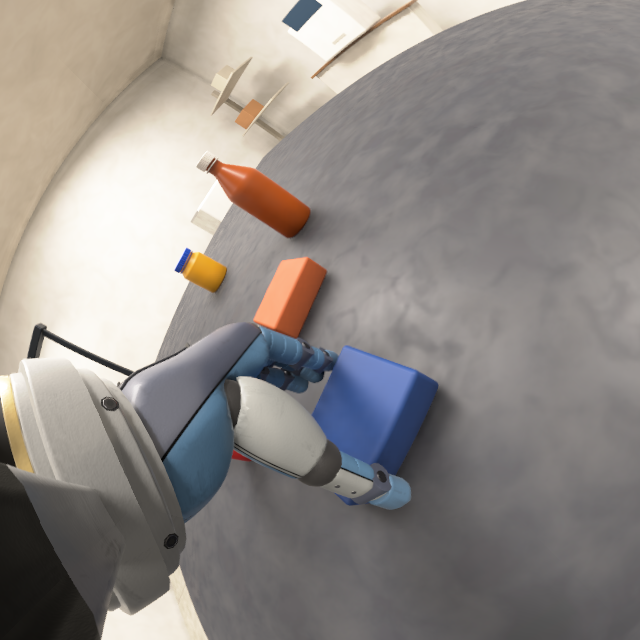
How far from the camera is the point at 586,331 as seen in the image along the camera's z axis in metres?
0.086

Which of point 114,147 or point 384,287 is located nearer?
point 384,287

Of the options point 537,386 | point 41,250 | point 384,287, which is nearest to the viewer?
point 537,386

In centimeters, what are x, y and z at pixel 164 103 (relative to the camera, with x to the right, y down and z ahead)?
(-223.2, -310.8, 258.2)

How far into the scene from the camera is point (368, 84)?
55.6 centimetres

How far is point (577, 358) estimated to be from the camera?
0.284ft

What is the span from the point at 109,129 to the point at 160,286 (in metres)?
2.433

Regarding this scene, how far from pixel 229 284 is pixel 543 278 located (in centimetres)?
56.7

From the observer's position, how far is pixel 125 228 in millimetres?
2717

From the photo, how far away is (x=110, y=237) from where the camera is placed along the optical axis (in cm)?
262.0

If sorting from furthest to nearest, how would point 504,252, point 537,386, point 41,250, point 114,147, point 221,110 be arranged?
point 221,110 → point 114,147 → point 41,250 → point 504,252 → point 537,386

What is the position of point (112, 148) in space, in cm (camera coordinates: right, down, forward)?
(-275.1, -227.3, 235.8)

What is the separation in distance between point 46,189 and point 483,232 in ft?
14.271

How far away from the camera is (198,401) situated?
0.206 ft

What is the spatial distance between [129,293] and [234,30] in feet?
11.899

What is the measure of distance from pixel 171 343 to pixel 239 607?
0.951 meters

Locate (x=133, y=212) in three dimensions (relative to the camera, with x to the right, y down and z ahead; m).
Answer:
(-2.391, -1.378, 2.739)

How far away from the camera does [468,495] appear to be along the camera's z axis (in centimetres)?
10.0

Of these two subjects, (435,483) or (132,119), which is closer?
(435,483)

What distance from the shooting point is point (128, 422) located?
0.140 feet

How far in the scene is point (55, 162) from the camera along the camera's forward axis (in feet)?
5.953

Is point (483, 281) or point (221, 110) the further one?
point (221, 110)

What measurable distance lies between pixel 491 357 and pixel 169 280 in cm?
370.5
